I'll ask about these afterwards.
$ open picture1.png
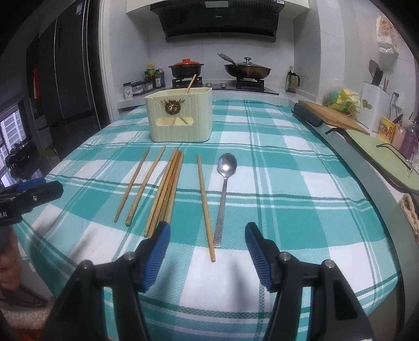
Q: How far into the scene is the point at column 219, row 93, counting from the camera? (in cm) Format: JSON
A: {"estimate_cm": 74.0}
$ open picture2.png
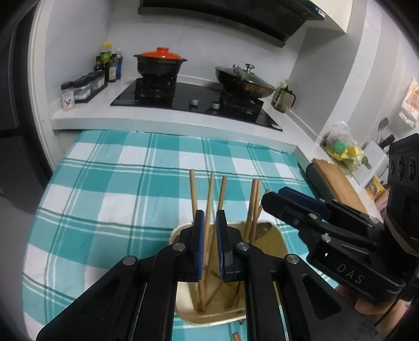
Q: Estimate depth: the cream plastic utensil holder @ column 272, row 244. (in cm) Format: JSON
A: {"estimate_cm": 21.4}
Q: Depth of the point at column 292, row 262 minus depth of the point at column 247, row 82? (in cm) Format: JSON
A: {"estimate_cm": -51.6}
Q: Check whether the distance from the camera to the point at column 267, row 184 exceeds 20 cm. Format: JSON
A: {"estimate": true}
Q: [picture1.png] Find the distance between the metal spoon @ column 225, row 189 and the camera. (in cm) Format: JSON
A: {"estimate_cm": 25.3}
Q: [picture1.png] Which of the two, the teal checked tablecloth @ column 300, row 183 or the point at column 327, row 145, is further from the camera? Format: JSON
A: {"estimate": "point at column 327, row 145"}
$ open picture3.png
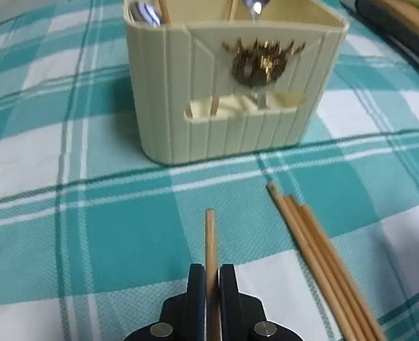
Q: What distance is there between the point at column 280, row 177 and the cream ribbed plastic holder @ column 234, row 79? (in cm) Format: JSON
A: {"estimate_cm": 9.7}
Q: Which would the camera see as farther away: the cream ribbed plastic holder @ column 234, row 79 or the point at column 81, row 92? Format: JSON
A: {"estimate": "point at column 81, row 92"}
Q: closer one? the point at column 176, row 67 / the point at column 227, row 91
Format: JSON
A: {"estimate": "point at column 176, row 67"}
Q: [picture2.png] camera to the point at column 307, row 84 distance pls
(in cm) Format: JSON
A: {"estimate_cm": 76.2}
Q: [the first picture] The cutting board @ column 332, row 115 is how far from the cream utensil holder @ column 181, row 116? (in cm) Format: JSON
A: {"estimate_cm": 52.2}
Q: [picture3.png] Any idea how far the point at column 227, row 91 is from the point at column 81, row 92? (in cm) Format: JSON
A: {"estimate_cm": 19.2}
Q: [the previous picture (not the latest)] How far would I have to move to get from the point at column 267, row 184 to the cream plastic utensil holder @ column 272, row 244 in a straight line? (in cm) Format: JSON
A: {"estimate_cm": 28.3}
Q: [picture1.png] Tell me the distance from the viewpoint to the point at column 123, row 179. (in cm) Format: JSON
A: {"estimate_cm": 28.5}
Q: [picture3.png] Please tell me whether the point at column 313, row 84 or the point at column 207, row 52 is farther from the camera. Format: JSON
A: {"estimate": "point at column 313, row 84"}
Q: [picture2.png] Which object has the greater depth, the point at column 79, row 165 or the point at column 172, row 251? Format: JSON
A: {"estimate": "point at column 79, row 165"}
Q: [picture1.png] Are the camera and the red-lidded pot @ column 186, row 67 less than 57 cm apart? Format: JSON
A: {"estimate": false}
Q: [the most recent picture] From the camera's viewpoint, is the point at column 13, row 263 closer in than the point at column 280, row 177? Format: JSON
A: {"estimate": true}
